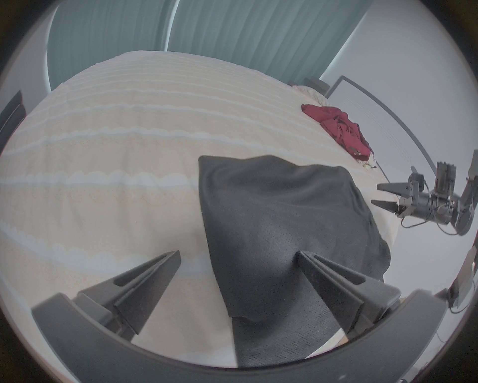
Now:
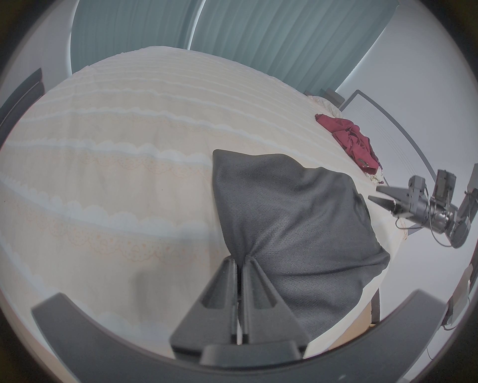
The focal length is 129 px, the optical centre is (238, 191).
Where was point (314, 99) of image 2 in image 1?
[299, 88]
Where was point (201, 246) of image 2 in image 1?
[185, 279]
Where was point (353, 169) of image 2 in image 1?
[345, 159]
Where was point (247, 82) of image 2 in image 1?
[227, 79]
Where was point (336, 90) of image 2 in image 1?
[320, 78]
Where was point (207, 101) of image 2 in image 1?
[182, 107]
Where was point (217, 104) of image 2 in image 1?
[192, 108]
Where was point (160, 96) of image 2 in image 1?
[131, 109]
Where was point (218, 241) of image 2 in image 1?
[202, 272]
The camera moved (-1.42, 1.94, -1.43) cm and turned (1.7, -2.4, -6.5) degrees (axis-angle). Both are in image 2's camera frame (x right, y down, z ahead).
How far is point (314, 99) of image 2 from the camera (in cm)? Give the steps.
In image 1: (299, 88)
Lens distortion: too large to triangulate
Estimated depth ≈ 101.7 cm
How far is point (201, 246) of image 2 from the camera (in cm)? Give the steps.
In image 1: (185, 279)
Lens distortion: too large to triangulate
Estimated depth ≈ 9.2 cm
